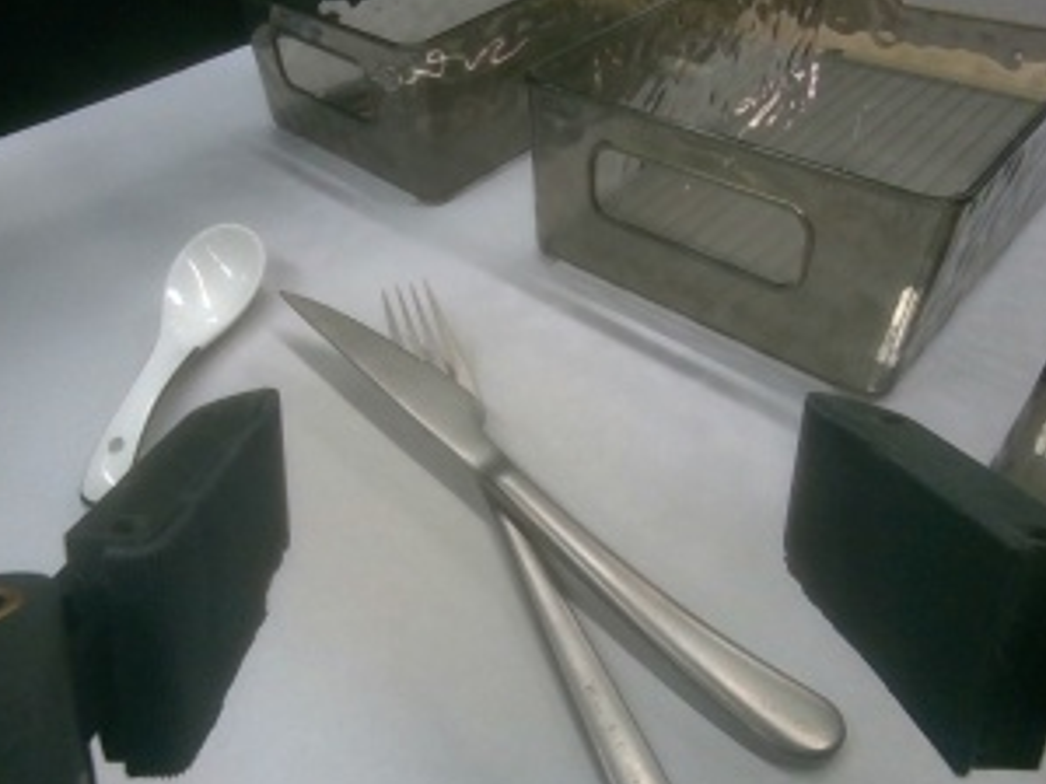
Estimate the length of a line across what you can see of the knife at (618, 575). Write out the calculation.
True size ~ 23.0 cm
Endpoints: (286, 291), (828, 755)
Size in pixels = sqrt((828 - 286)**2 + (755 - 291)**2) = 713 px
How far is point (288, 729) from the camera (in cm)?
19.3
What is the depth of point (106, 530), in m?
0.067
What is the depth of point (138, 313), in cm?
32.6
